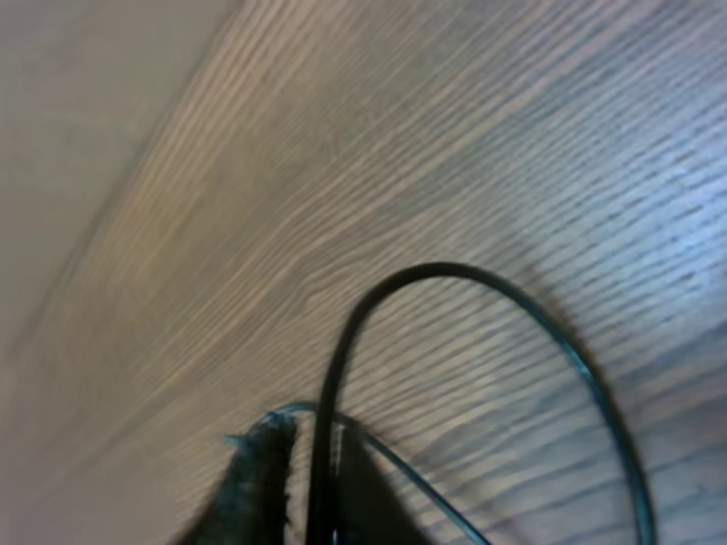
more distant: the point at 137,135 or the point at 702,308: The point at 137,135
depth at the point at 639,492: 16.5 centimeters
Euclidean the point at 558,303–the point at 639,492: 6.4 centimeters
nearer of the point at 190,167 and the point at 509,242: The point at 509,242
sensor-to-point at 648,106 distance: 16.1 centimeters
distance the point at 702,308 to the point at 648,106: 6.4 centimeters
the point at 137,135 / the point at 190,167 distance: 6.2 centimeters
sensor-to-point at 558,303 distance: 17.9 centimeters
